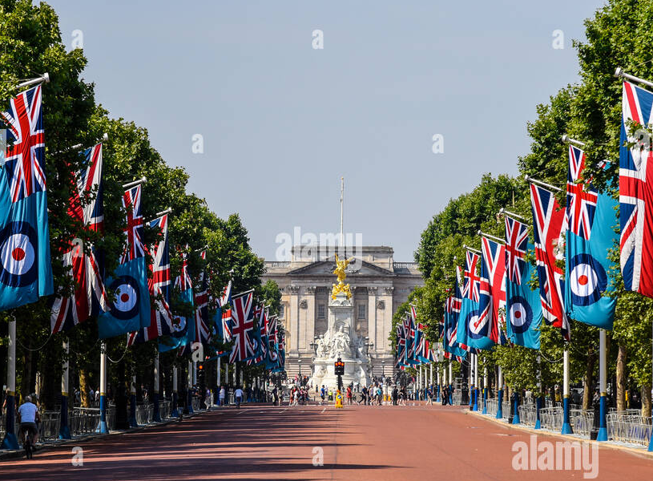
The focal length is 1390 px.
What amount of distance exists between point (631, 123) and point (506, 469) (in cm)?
875

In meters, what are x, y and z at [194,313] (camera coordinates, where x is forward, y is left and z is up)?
(76.81, 7.32, -4.02)

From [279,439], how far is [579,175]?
45.5ft

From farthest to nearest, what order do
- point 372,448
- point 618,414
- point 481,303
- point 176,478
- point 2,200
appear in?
point 481,303
point 618,414
point 372,448
point 2,200
point 176,478

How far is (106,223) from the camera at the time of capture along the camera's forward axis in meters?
49.4

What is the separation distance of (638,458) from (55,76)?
2227cm

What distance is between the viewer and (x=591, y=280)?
41.1 metres

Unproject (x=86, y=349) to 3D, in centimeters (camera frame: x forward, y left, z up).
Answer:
(5312, 919, -420)

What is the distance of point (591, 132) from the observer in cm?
5021

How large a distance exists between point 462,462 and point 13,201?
41.9 ft

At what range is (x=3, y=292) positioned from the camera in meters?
32.8

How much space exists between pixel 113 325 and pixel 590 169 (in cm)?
1731

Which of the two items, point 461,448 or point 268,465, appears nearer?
point 268,465

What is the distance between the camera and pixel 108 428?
6180 centimetres

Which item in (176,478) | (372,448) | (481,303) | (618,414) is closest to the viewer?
(176,478)

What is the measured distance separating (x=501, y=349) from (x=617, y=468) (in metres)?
43.0

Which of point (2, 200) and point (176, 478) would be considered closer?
point (176, 478)

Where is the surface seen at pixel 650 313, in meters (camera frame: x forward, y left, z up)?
(39.94, -9.31, -2.09)

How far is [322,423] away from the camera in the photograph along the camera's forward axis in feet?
219

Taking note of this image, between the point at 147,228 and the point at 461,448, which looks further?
the point at 147,228

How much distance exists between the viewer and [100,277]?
43.9 metres

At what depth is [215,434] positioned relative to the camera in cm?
5339

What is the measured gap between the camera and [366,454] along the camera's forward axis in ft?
124
